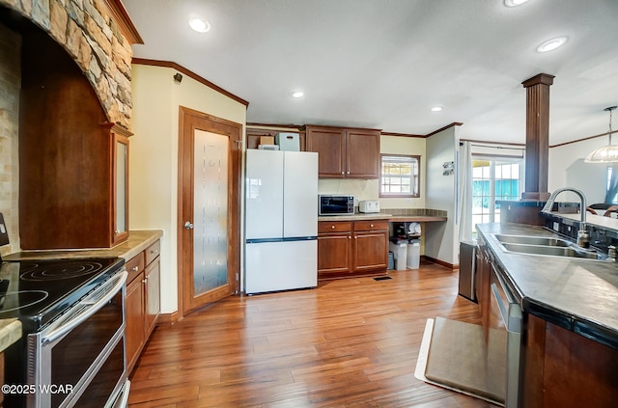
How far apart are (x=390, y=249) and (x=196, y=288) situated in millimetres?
3153

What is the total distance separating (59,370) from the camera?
3.00ft

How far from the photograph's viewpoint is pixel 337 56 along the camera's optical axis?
2.24 meters

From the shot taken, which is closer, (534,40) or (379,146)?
(534,40)

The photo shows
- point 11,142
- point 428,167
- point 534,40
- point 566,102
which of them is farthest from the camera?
point 428,167

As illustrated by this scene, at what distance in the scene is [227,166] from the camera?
10.1 ft

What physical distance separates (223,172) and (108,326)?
200 centimetres

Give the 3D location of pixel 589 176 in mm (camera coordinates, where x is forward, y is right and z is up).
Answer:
(5289, 5670, 566)

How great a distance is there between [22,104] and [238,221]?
204cm

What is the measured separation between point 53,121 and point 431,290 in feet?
13.2

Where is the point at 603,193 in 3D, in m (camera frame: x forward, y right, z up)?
(5.12, 5.75, 0.21)

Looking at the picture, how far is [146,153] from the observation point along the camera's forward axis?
7.89 ft

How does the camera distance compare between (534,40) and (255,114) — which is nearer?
(534,40)

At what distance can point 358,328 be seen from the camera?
2.48m

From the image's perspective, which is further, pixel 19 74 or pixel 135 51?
pixel 135 51

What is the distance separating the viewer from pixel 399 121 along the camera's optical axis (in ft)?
13.5

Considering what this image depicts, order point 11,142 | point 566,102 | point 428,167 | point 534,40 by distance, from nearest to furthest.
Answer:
point 11,142
point 534,40
point 566,102
point 428,167

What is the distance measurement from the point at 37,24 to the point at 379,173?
445 centimetres

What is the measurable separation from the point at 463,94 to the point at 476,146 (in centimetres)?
255

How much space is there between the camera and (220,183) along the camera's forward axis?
2.99 metres

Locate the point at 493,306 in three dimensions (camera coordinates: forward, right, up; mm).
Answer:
(1588, 1122, -621)

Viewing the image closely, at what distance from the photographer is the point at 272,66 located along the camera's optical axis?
7.97 feet

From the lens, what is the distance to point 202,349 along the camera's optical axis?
6.93ft
